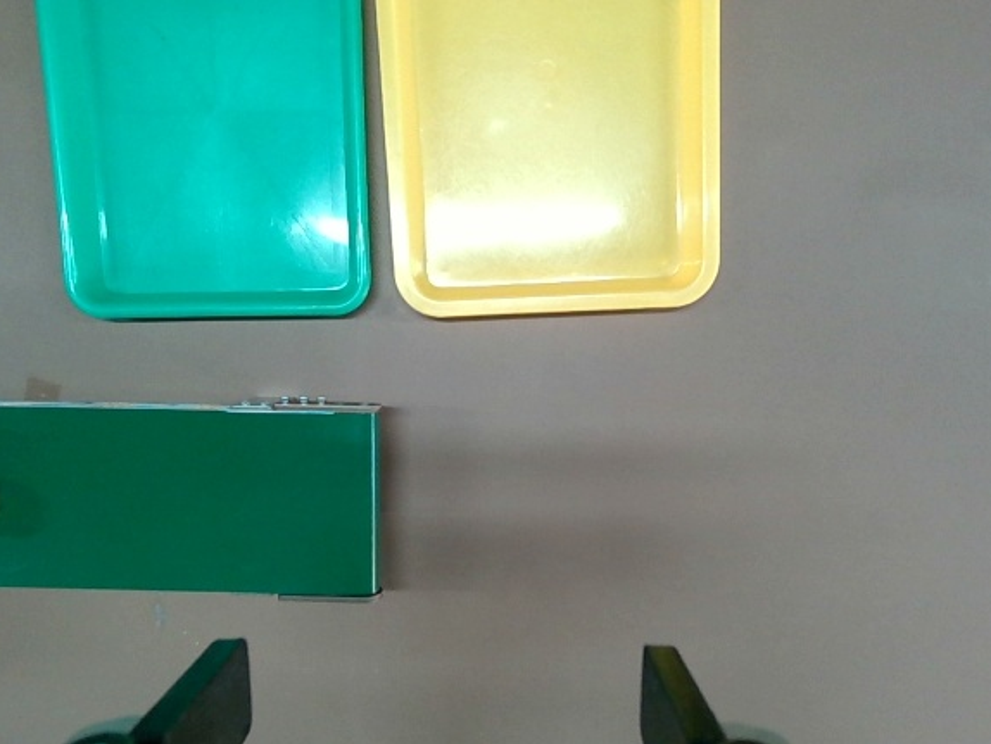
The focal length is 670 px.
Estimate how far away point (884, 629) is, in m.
0.611
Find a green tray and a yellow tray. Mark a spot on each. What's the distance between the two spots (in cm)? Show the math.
Green tray: at (206, 119), depth ≈ 55.1 cm
Yellow tray: at (551, 125), depth ≈ 55.1 cm
Gap across the image ≈ 28.7 cm
Depth gap = 55.1 - 55.1 = 0.0 cm
Distance = √(gap across the image² + depth gap²) = √(28.7² + 0.0²) = 28.7 cm
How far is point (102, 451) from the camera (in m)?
0.521
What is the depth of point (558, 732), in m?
0.626
